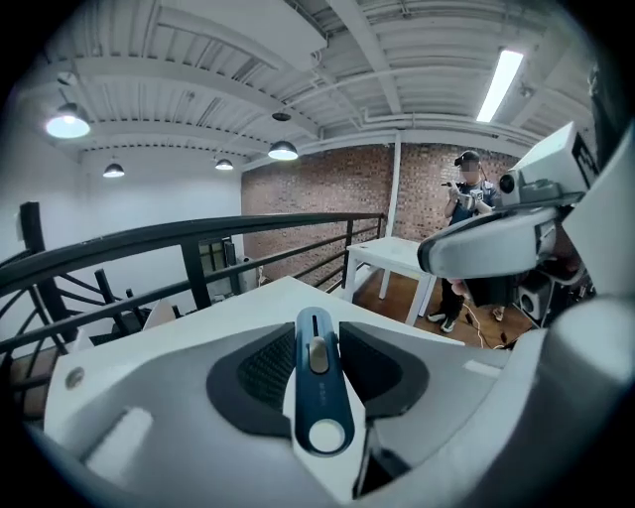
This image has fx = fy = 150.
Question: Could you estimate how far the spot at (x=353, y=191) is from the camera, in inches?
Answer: 125.9 inches.

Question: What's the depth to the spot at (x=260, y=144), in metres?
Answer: 4.127 metres.

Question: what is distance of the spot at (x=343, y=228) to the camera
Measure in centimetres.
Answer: 348.2 centimetres.

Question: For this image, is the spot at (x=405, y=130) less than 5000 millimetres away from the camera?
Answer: Yes.

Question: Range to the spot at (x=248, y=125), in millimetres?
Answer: 2870 millimetres.

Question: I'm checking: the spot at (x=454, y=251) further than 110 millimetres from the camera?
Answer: No.

